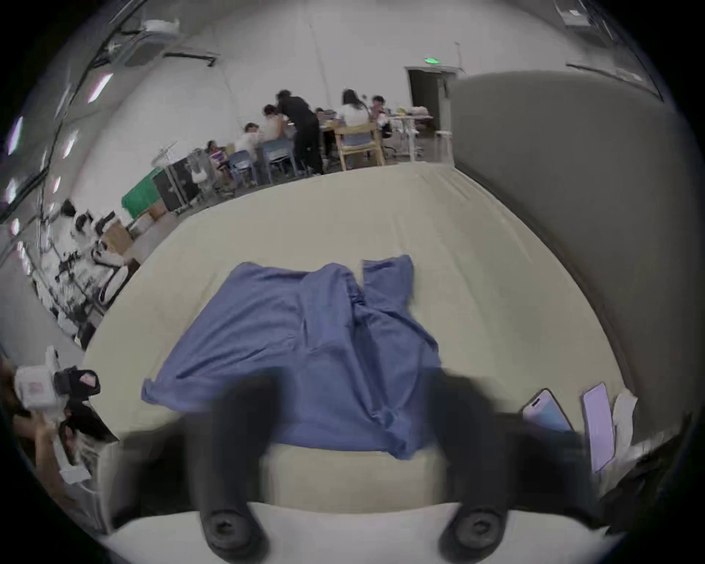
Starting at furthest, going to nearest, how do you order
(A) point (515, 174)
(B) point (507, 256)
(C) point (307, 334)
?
(A) point (515, 174) > (B) point (507, 256) > (C) point (307, 334)

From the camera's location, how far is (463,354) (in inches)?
12.01

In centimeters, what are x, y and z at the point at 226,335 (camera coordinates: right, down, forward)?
(-26.9, 11.4, 38.7)

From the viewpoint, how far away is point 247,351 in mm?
360

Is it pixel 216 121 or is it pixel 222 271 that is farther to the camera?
pixel 216 121

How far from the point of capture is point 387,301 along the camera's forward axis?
0.392 m

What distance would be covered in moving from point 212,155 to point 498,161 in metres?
4.769

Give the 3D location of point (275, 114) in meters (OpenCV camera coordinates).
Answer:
(-1.074, -2.347, 2.180)

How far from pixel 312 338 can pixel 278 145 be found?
10.216ft

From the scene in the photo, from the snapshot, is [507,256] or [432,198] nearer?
[507,256]

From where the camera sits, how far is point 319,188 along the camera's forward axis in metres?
0.989

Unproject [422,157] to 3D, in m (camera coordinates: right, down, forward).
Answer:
(1.253, -2.248, 3.195)

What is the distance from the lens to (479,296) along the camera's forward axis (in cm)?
37.9

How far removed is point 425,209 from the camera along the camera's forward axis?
658 mm

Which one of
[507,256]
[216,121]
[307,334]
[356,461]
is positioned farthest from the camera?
[216,121]

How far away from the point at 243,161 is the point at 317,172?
130.5 cm

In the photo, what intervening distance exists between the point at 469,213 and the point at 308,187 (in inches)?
31.76

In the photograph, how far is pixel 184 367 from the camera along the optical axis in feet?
1.079

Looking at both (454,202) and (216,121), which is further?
(216,121)

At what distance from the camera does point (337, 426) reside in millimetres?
254

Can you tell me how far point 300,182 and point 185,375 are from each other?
1159 mm

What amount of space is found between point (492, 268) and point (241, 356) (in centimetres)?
57.8

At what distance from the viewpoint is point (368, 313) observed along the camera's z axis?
0.374 m
